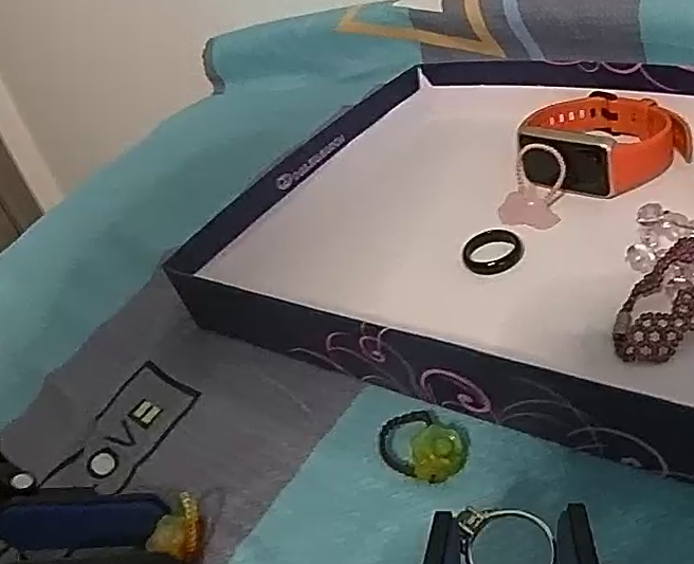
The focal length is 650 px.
The camera sees the pendant located at <179, 531> at a depth of 177 mm.
Measured from the camera, the point at <201, 137> is 497 mm away.
The z-distance from the camera to the point at <409, 553> is 153 mm.
